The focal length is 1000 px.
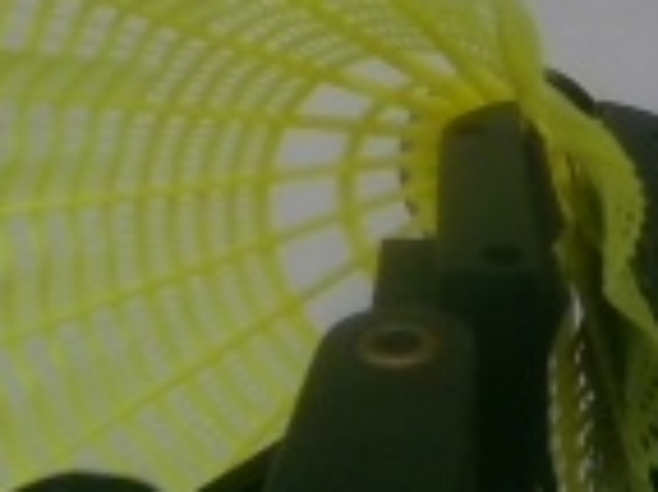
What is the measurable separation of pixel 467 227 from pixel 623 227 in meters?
0.013

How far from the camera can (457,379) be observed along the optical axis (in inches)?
2.76

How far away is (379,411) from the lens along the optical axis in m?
0.068

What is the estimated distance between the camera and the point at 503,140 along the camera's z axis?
4.28 inches

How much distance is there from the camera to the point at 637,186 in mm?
88

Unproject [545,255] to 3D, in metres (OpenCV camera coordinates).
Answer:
(0.019, 0.001, 0.084)

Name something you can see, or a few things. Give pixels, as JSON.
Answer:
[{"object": "crumpled skirt", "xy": [149, 246]}]

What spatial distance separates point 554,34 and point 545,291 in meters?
0.235

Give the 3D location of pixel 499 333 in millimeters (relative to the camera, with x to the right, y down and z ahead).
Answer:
(14, 7, 80)

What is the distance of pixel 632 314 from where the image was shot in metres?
0.077

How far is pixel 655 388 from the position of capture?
7.7cm

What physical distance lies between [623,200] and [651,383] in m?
0.017

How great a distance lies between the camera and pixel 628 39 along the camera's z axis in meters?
0.304

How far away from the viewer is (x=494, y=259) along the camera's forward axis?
8.3 centimetres
